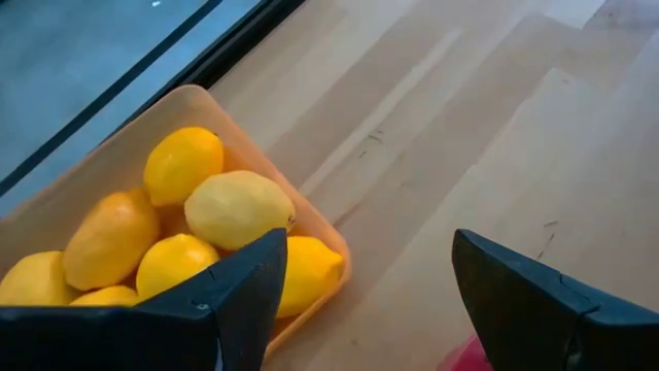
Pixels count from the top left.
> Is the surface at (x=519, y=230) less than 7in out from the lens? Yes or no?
No.
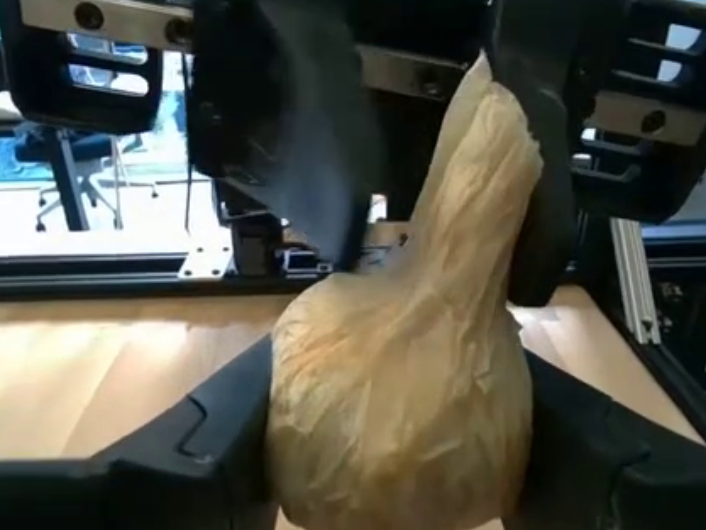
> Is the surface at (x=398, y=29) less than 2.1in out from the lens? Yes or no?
No.
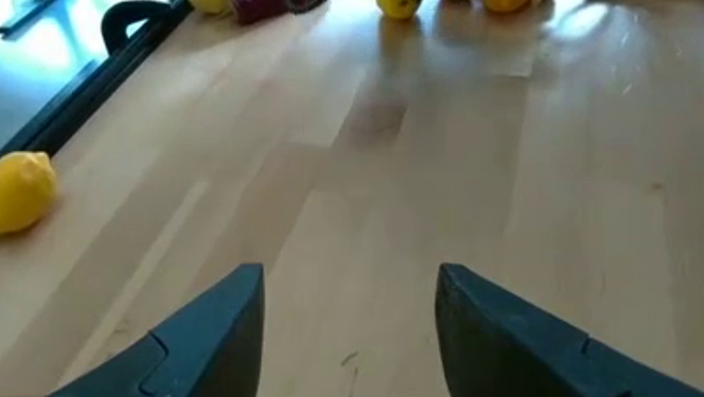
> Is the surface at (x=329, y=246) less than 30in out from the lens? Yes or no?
Yes.
